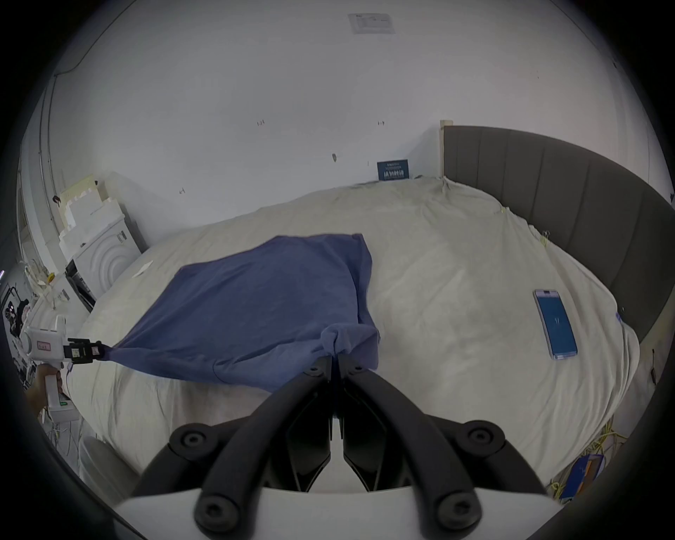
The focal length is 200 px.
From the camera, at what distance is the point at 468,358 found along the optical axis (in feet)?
0.77

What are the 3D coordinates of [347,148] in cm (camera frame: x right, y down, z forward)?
(5.0, -63.3, 91.4)

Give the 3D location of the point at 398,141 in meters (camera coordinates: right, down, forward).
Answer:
(0.324, -0.684, 0.890)

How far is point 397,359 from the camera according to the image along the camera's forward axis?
0.27 metres

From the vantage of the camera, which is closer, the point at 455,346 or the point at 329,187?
the point at 455,346

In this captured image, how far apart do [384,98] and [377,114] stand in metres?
0.10

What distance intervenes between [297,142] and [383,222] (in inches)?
26.98

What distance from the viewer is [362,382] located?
0.07 m

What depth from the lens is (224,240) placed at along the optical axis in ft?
2.41

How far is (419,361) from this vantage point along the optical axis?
0.834 ft

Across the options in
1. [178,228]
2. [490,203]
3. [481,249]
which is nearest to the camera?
[481,249]

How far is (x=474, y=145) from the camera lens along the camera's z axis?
1.842ft

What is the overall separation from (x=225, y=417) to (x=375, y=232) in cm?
53.8

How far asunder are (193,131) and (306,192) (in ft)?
2.60

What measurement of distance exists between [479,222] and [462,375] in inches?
17.89

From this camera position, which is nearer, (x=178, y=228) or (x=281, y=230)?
(x=281, y=230)

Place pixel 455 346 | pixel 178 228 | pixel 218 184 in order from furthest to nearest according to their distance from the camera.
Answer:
pixel 178 228, pixel 218 184, pixel 455 346

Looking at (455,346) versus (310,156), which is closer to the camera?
(455,346)

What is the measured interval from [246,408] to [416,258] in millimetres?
428

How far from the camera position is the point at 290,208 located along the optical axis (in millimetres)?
872

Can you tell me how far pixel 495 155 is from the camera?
467mm

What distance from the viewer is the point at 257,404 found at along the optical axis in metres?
0.23

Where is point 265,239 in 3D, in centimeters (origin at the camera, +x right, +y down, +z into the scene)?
(-24.1, -10.3, 63.8)
